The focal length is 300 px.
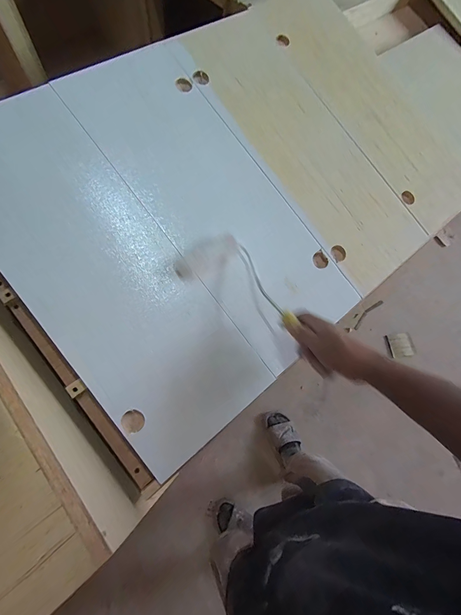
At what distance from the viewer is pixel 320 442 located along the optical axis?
1.32m

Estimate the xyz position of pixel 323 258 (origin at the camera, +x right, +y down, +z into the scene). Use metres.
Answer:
(0.190, -0.100, 0.615)

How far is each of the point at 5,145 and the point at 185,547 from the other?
52.54 inches

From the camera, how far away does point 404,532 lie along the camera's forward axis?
0.27 meters

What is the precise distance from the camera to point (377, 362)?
1.317 feet

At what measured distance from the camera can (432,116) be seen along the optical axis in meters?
0.78

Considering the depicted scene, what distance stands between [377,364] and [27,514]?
442mm

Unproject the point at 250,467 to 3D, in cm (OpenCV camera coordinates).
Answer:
(8.2, 64.5, 122.1)

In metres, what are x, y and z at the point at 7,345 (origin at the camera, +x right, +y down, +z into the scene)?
(-0.329, 0.055, 0.447)

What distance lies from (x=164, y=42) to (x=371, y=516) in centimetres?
87.5

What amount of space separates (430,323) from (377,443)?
751 mm

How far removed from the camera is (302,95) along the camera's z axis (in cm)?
67.7

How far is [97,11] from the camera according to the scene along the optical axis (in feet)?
4.81

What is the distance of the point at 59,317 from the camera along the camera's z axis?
46.3 cm

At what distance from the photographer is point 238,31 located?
2.156 feet

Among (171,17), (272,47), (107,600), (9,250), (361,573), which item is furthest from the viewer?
(171,17)

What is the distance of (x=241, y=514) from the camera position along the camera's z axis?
111.0 centimetres

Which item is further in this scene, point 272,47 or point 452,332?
point 452,332

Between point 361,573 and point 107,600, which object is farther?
point 107,600

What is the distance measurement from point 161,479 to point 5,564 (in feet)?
0.65

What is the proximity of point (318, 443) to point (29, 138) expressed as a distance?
1.41m

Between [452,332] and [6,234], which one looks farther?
[452,332]

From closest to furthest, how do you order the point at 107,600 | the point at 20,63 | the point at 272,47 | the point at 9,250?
the point at 9,250 → the point at 272,47 → the point at 107,600 → the point at 20,63
